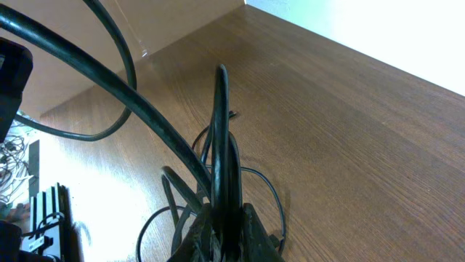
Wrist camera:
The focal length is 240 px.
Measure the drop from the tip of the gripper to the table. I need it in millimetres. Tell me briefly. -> I'd estimate 289 millimetres.
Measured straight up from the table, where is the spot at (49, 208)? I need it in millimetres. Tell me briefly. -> Its height is 20 millimetres.
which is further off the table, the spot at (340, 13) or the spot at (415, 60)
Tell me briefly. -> The spot at (340, 13) is higher.
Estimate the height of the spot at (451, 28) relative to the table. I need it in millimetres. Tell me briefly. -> It's 108 millimetres up.
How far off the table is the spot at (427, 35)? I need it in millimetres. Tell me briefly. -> Its height is 86 millimetres.
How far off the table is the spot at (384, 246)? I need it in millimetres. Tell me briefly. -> It's 0 millimetres up.
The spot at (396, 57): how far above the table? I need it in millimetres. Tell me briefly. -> It's 23 millimetres up.
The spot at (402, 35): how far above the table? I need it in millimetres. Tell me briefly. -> It's 71 millimetres up.
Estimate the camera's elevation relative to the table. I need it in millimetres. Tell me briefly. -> The camera is at 381 millimetres.
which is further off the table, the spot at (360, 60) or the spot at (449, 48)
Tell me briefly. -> It's the spot at (449, 48).
